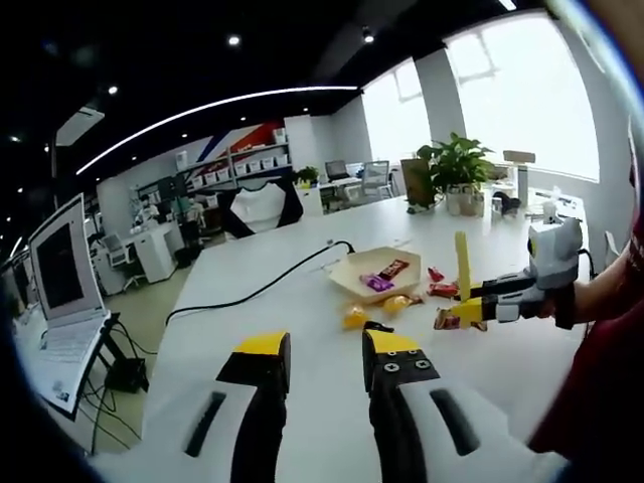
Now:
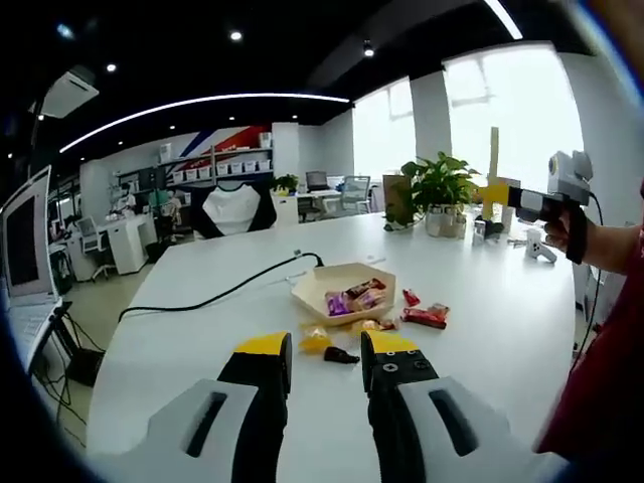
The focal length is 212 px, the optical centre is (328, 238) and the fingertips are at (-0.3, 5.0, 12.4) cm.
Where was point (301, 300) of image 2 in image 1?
[338, 284]
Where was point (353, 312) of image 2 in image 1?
[385, 290]
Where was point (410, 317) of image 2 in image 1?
[435, 291]
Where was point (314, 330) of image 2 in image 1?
[353, 308]
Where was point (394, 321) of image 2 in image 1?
[422, 296]
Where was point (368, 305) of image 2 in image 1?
[397, 283]
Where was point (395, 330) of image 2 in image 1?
[423, 304]
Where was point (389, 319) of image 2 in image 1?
[417, 294]
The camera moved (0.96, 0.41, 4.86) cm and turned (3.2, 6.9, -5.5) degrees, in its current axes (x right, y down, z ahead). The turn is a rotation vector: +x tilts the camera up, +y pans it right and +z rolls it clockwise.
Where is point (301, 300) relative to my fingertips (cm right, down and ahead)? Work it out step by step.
Same point in image 1: (338, 284)
Lens distortion: small
Without the rotation = (338, 284) rotated by (-3.2, -6.9, 5.5) degrees = (307, 296)
Parallax in x = 307 − 301 = 6 px, too small to triangulate
Estimated depth ≈ 36.9 cm
Right of the camera ≈ -4.9 cm
Down from the camera ≈ 11.1 cm
From the fingertips = (right, down, depth) − fingertips = (-4.9, 11.1, 36.9) − (-0.3, 5.0, 12.4) = (-4.6, 6.1, 24.5) cm
Between the fingers? no
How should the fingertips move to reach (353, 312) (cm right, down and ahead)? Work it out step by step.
Same point in image 1: (385, 290)
Lens distortion: small
Without the rotation = (385, 290) rotated by (-3.2, -6.9, 5.5) degrees = (353, 305)
Parallax in y = 305 − 312 = -7 px, too small to triangulate
Estimated depth ≈ 35.8 cm
Right of the camera ≈ 4.5 cm
Down from the camera ≈ 13.1 cm
From the fingertips = (right, down, depth) − fingertips = (4.5, 13.1, 35.8) − (-0.3, 5.0, 12.4) = (4.8, 8.1, 23.4) cm
Between the fingers? no
